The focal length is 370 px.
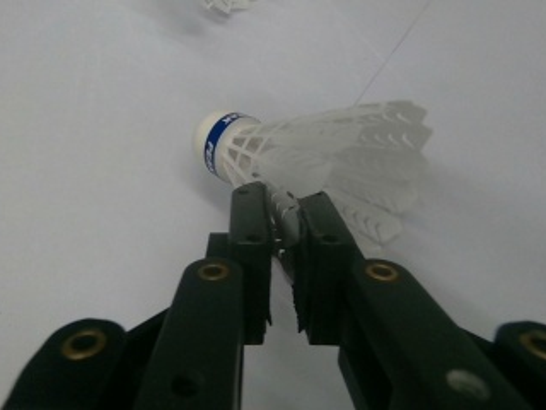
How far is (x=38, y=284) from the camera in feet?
0.469

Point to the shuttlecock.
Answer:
(313,158)

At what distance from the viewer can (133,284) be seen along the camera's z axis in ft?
0.455

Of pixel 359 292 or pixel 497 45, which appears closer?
pixel 359 292

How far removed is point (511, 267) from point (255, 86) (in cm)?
12.3

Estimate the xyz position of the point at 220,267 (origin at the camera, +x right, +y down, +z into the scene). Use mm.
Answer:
(-10, 12, 73)

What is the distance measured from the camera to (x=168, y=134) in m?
0.166

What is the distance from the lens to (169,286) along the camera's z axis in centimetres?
13.7

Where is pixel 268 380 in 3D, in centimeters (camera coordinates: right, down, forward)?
(-0.2, 5.7, 12.1)

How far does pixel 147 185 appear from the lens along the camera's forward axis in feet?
0.513

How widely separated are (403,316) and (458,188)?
9.6cm

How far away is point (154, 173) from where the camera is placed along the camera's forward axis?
0.159 metres

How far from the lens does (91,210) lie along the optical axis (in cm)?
15.4

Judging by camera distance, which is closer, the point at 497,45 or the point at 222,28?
the point at 497,45

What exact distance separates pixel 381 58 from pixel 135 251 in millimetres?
135

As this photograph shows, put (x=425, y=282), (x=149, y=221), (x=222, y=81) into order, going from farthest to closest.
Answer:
(x=222, y=81), (x=149, y=221), (x=425, y=282)

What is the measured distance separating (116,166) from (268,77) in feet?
0.265

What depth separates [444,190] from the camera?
0.466ft
